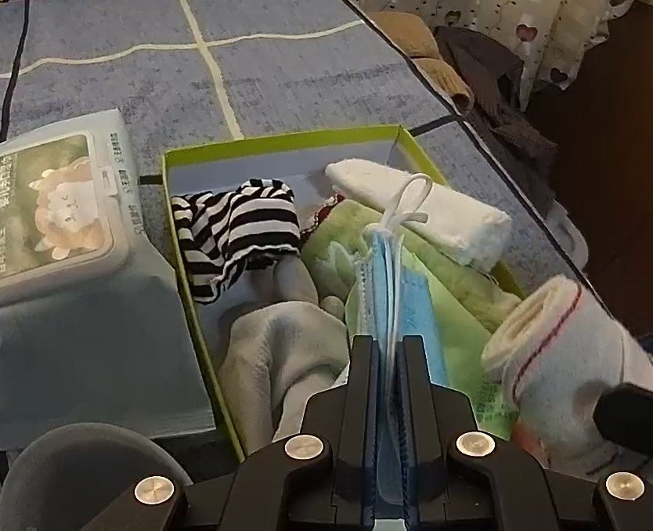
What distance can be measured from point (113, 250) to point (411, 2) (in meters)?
0.753

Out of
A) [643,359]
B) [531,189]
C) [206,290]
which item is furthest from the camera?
[531,189]

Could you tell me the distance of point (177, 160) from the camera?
0.817 ft

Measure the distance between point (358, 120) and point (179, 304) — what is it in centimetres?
22.8

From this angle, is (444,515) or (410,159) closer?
(444,515)

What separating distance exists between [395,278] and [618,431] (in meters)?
0.081

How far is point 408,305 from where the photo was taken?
135 millimetres

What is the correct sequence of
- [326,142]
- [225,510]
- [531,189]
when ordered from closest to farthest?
[225,510]
[326,142]
[531,189]

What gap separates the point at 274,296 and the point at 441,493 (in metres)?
0.141

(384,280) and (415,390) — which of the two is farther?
(384,280)

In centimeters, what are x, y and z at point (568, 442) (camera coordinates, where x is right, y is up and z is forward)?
(7.4, -5.7, 13.1)

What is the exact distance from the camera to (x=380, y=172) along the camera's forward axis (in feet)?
0.858

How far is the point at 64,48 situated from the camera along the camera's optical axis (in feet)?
1.113

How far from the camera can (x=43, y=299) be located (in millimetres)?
144

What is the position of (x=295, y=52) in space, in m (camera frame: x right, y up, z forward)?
(-0.030, 0.180, 0.384)

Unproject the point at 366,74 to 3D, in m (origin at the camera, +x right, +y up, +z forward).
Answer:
(0.031, 0.156, 0.370)

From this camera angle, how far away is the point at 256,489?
7.2 cm

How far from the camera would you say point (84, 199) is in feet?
0.564

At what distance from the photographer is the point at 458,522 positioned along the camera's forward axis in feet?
0.220

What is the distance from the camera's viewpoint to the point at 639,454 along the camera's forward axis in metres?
0.121

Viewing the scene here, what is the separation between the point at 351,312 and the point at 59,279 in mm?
111

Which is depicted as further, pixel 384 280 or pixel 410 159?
pixel 410 159

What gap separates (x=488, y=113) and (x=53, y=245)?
2.358 ft
